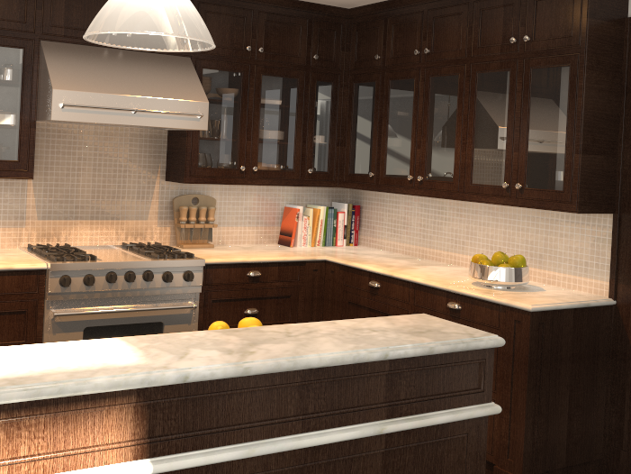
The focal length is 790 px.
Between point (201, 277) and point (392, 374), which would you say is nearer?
point (392, 374)

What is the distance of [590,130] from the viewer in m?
3.97

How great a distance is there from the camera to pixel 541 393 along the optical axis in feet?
12.9

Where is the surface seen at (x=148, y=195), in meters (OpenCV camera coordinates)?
(-1.09, -0.26, 5.12)

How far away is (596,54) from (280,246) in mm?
2507

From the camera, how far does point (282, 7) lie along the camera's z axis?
17.0ft

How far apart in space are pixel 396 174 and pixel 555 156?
1244 mm

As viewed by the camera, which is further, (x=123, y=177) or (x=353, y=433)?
(x=123, y=177)

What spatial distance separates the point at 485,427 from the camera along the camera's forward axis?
7.39 feet

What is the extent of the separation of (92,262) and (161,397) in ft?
8.96

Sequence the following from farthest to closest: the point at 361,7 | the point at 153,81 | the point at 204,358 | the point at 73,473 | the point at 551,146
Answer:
the point at 361,7 > the point at 153,81 > the point at 551,146 > the point at 204,358 > the point at 73,473

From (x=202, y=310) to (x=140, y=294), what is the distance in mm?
432

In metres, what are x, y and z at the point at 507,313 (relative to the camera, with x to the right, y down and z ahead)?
(0.92, 0.36, 3.96)

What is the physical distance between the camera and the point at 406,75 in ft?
16.4

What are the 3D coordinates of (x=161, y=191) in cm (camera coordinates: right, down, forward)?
(-101, -30, 517)

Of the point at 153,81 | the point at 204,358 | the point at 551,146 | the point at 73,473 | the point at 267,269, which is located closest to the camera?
the point at 73,473

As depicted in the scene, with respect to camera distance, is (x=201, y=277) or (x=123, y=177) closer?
(x=201, y=277)

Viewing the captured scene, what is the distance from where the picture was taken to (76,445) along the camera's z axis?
1.61 meters

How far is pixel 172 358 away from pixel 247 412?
8.3 inches

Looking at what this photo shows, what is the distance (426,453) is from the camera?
2150 millimetres

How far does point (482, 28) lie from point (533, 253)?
1.30m

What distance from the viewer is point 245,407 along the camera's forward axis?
182 centimetres

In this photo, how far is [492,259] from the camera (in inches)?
169
